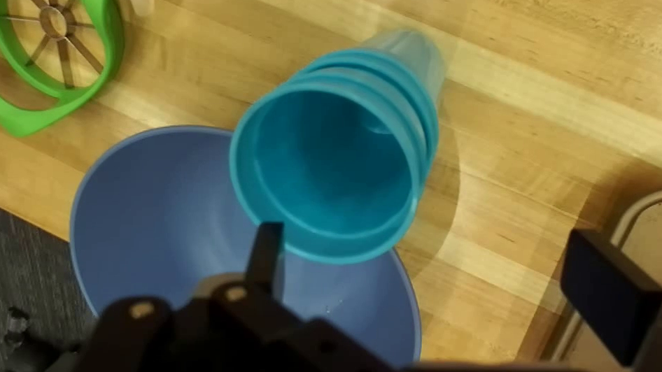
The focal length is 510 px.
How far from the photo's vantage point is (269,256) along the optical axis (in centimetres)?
13.2

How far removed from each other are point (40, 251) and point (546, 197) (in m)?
2.315

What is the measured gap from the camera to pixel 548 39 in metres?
0.308

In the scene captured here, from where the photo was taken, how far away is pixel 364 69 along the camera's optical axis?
0.210 m

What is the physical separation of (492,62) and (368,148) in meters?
0.104

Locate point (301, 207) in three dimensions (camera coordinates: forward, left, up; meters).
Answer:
(0.234, 0.013, -0.010)

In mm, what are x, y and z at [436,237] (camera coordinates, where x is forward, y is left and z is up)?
(393, -81, -39)

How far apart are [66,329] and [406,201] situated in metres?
2.580

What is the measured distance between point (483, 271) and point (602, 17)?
195 mm

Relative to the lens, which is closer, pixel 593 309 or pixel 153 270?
pixel 593 309

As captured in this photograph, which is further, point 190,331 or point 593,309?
point 593,309

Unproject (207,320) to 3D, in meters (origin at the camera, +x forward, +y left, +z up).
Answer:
(0.110, 0.027, -0.029)

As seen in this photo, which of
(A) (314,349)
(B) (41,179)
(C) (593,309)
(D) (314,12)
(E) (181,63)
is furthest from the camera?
(B) (41,179)

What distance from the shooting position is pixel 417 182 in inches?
7.35

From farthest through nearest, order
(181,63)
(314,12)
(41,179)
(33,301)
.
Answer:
(33,301), (41,179), (181,63), (314,12)

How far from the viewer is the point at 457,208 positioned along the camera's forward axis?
0.376 meters

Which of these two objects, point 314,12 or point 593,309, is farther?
point 314,12

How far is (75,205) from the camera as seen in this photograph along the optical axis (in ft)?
1.131

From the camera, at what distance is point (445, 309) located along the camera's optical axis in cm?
42.2

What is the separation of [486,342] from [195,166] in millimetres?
275

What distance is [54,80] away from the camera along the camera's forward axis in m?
0.437

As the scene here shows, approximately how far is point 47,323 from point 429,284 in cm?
248.8

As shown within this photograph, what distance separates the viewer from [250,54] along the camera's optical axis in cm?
37.3
